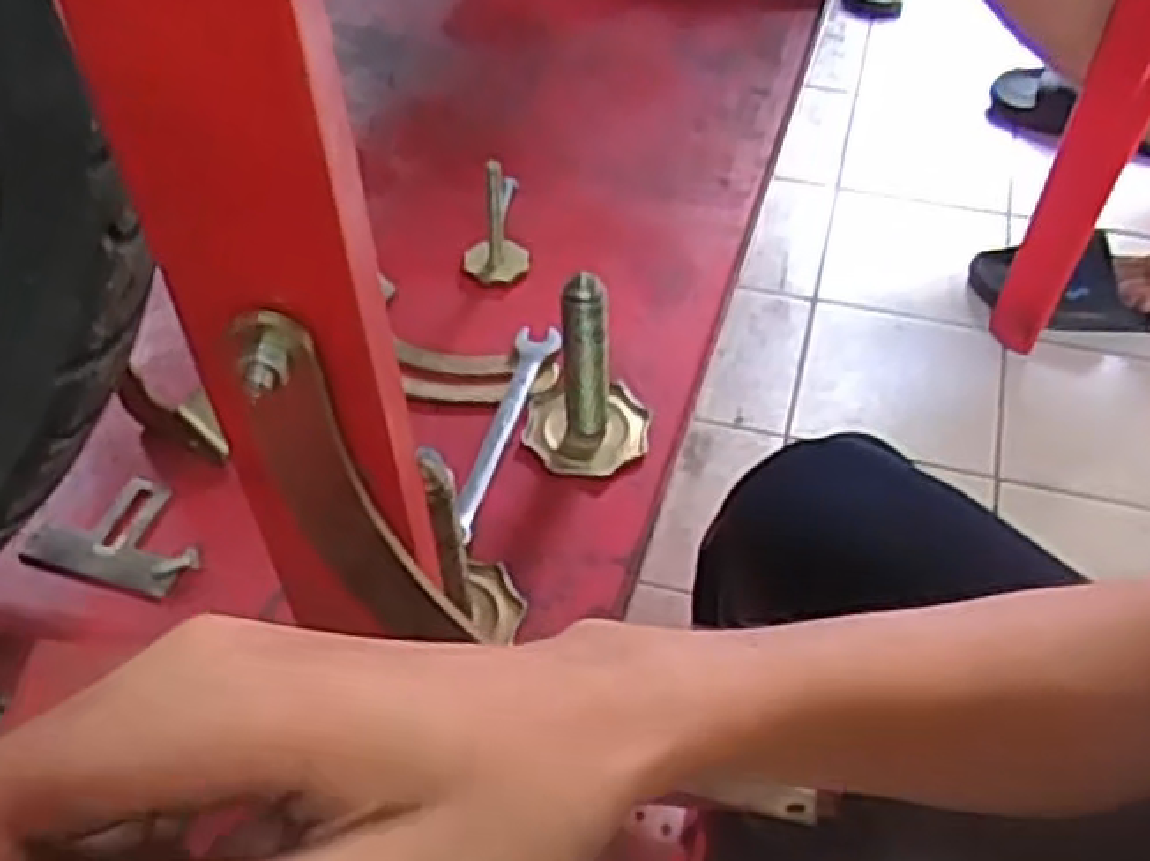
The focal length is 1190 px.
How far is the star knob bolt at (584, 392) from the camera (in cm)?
50.1
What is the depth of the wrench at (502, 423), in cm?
52.6
